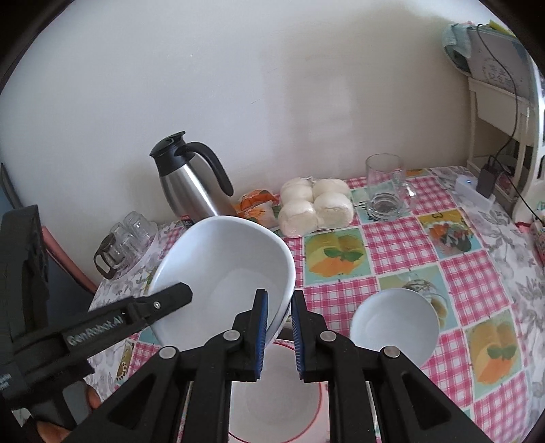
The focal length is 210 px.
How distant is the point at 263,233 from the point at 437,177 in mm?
524

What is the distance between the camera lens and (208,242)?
0.548 feet

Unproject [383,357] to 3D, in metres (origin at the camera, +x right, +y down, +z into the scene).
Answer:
(0.041, 0.045, 0.063)

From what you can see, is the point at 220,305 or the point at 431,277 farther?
the point at 431,277

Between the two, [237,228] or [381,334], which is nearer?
[237,228]

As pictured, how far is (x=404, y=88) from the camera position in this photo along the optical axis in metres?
0.343

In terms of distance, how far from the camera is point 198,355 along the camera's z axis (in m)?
0.070

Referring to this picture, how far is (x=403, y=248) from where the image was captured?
0.318 m

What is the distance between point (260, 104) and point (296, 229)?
0.312m

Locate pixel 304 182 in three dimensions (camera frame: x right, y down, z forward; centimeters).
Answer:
(5.9, -12.2, 43.0)

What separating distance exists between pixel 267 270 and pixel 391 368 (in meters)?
0.109

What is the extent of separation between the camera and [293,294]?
0.115m

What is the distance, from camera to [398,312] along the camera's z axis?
0.227m

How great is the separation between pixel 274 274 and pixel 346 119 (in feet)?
1.528

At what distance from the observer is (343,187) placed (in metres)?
0.393

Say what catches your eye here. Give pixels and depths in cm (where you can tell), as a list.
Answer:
- clear glass mug (385, 187)
- black lid (168, 162): 34.4 cm

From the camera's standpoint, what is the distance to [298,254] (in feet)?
1.278

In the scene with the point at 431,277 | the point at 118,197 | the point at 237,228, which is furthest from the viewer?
the point at 118,197
